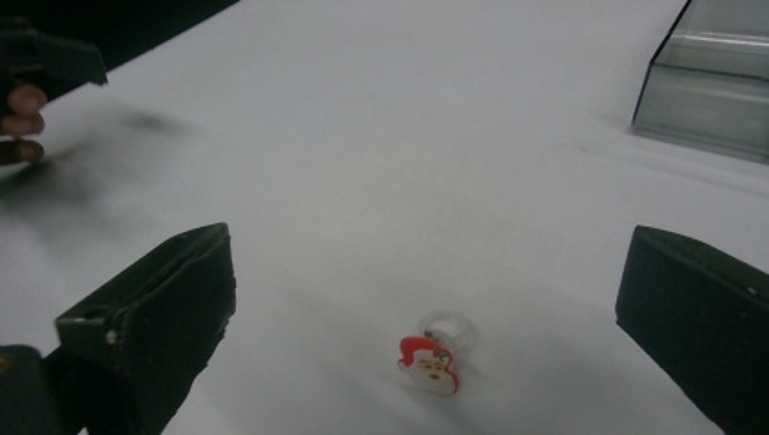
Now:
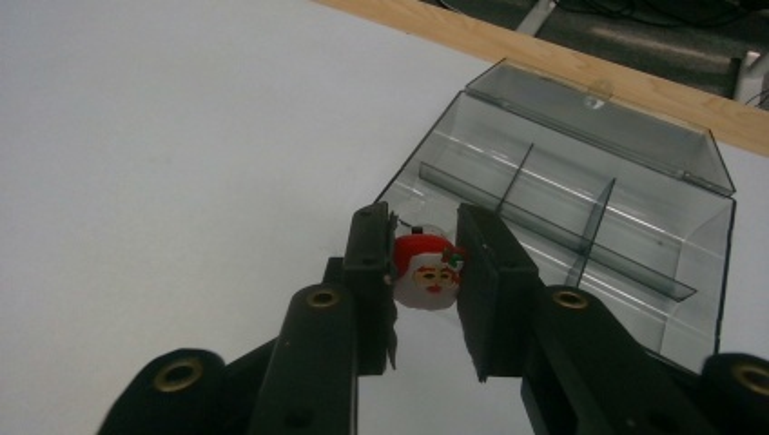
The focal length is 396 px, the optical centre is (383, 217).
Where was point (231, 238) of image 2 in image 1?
[457, 147]
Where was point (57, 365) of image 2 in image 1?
[308, 257]
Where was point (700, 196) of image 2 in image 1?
out of view
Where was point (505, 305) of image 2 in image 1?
on the gripper
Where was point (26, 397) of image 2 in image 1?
[286, 284]
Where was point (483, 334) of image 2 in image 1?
on the gripper
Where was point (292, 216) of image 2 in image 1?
[519, 125]
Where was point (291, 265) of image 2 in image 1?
[533, 164]
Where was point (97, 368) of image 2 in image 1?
[348, 260]
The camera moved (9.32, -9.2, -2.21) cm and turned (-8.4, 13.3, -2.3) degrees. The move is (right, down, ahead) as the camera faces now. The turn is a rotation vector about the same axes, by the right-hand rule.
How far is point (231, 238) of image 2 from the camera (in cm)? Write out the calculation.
In image 1: (457, 147)
Lens distortion: small
Corrected for the turn = (457, 147) rotated by (8.4, -13.3, 2.3) degrees = (369, 88)
Disparity in y = 88 − 238 = -150 px
Pixels from centre = 88 − 217 = -129 px
Depth = (focal length × move down − pixels from centre × move ahead) / disparity = (396 × (-9.2) − (-129) × (-2.21)) / (-150) = (-3643.2 − 285.09) / (-150) = -3928.29 / (-150) = 26.2 cm
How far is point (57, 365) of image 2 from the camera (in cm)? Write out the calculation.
In image 1: (308, 257)
Lens distortion: small
Corrected for the turn = (308, 257) rotated by (8.4, -13.3, 2.3) degrees = (206, 194)
Disparity in y = 194 − 365 = -171 px
Pixels from centre = 194 − 217 = -23 px
Depth = (focal length × move down − pixels from centre × move ahead) / disparity = (396 × (-9.2) − (-23) × (-2.21)) / (-171) = (-3643.2 − 50.83) / (-171) = -3694.03 / (-171) = 21.6 cm
